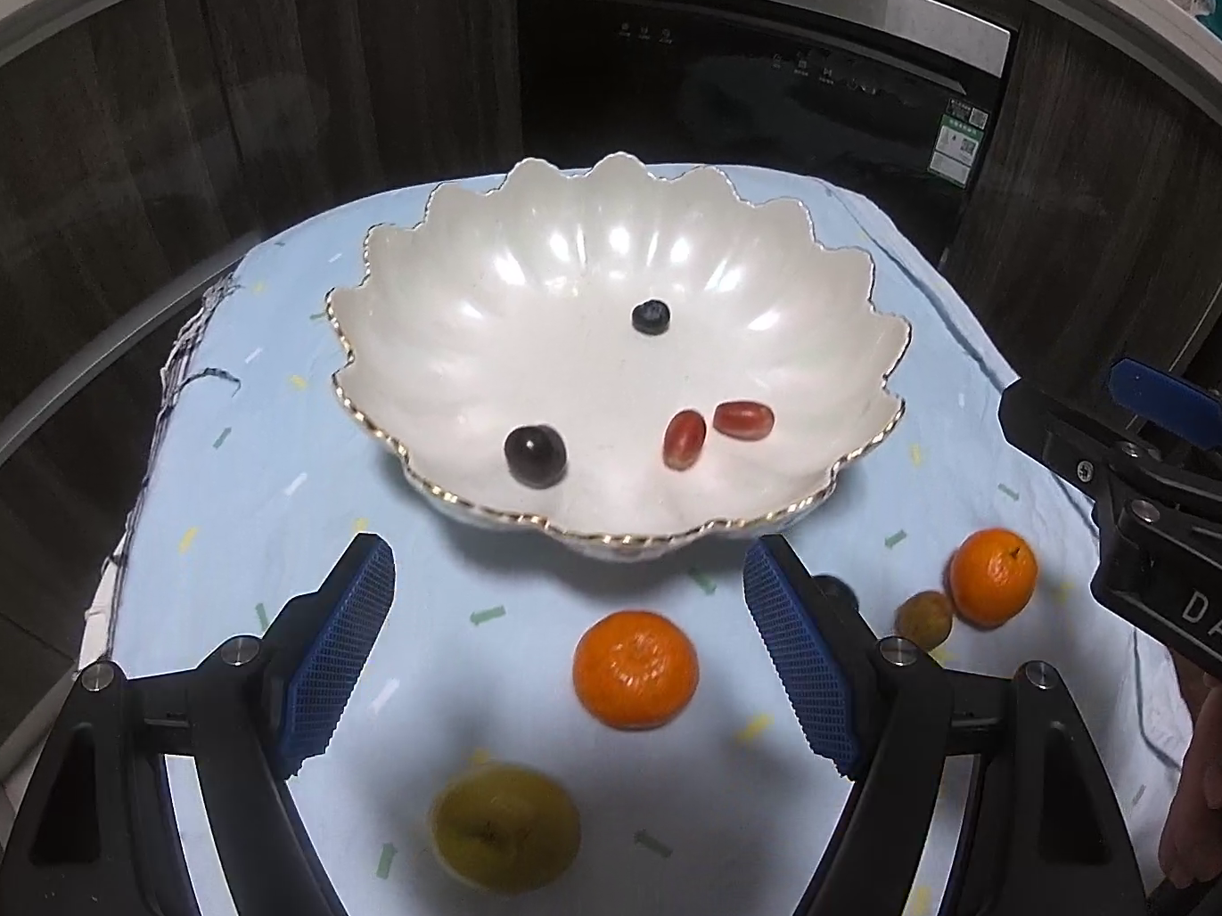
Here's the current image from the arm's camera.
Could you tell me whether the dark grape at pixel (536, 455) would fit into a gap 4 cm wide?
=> yes
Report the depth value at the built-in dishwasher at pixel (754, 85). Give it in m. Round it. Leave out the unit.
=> 0.49
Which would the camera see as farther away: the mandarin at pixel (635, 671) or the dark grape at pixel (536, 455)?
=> dark grape
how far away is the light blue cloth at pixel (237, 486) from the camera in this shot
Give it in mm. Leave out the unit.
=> 244
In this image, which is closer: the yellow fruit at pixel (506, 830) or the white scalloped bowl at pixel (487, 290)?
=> yellow fruit
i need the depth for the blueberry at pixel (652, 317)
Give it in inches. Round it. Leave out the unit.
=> 12
